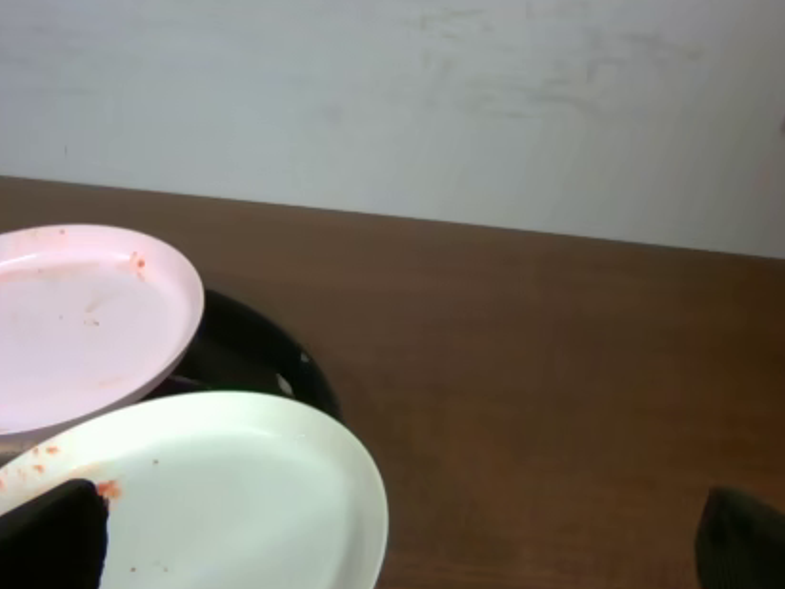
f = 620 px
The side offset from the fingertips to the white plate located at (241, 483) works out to 7.6cm left.
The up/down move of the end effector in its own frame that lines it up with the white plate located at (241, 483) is 13.4cm down.
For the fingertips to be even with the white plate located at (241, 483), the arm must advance 15.5cm.
